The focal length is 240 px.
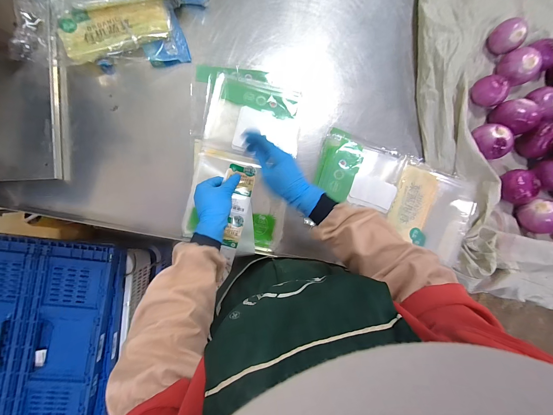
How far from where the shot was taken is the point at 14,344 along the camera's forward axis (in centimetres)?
66.4

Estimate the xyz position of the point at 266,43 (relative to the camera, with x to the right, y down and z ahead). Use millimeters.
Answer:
(-24, -392, 572)

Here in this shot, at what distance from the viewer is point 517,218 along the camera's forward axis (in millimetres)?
601

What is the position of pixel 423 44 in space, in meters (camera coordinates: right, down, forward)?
(0.356, -0.392, 0.578)

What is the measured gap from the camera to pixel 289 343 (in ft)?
0.871

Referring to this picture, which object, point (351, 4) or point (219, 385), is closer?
point (219, 385)

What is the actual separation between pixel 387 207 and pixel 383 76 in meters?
0.329

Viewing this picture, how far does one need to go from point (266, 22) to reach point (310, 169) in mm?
366

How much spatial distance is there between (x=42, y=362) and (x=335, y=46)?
1161mm

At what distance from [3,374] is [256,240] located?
0.793 meters

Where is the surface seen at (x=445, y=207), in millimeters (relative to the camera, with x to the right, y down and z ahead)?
(411, 0, 583)

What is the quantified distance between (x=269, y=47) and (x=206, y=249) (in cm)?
49.8

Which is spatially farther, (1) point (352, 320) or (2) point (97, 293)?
(2) point (97, 293)

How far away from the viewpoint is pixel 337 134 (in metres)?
0.570

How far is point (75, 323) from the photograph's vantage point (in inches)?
27.10

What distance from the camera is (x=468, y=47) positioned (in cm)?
54.3

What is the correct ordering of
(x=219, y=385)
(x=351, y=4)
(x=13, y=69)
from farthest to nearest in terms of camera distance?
(x=351, y=4) > (x=13, y=69) > (x=219, y=385)

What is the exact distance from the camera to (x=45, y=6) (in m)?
0.476

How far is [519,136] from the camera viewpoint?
620 millimetres

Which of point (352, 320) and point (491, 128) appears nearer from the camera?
point (352, 320)

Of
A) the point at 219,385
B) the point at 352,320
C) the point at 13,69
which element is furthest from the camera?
the point at 13,69

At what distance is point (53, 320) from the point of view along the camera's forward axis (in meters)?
0.682

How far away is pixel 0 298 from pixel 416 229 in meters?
1.121
